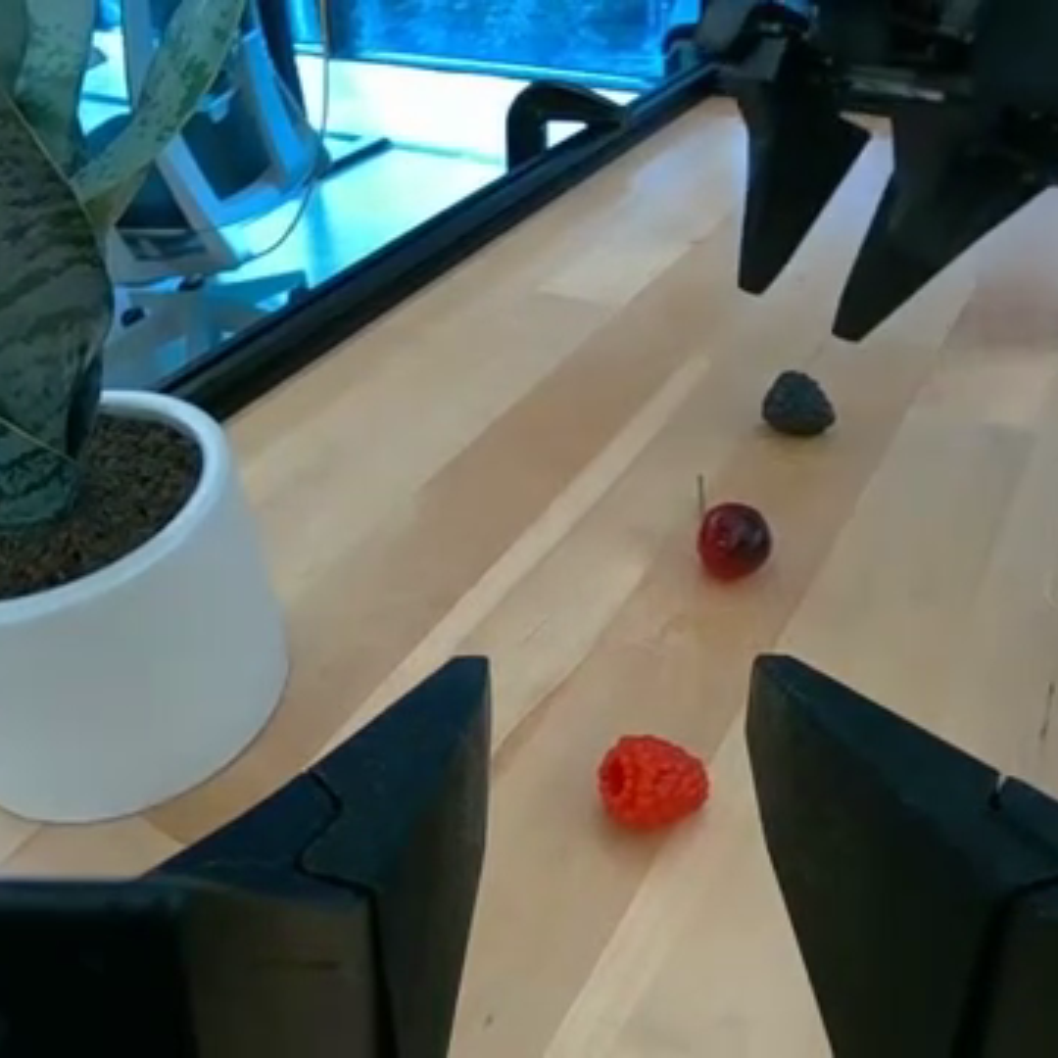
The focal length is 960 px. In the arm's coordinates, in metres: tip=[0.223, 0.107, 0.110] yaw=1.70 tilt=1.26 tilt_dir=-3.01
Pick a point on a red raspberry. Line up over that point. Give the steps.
Red raspberry: at (653, 780)
Where the gripper would land: below the picture
Error right in the picture ≈ 0.016 m
Error up in the picture ≈ 0.070 m
Picture right, in the arm's axes = (cos(yaw), sin(yaw)) = (cos(1.70), sin(1.70)) = (-0.129, 0.992)
Picture up, in the arm's axes = (-sin(yaw), cos(yaw)) = (-0.992, -0.129)
Move = error right * picture right + error up * picture up = 0.016 * (-0.129, 0.992) + 0.070 * (-0.992, -0.129) = (-0.072, 0.007) m
New position = tip + move = (0.223, 0.107) + (-0.072, 0.007) = (0.151, 0.114) m
Distance to move = sqrt((-0.072)^2 + 0.007^2) = 0.072 m
Already lined up (within 0.02 m)? 0.072 >= 0.02, so no
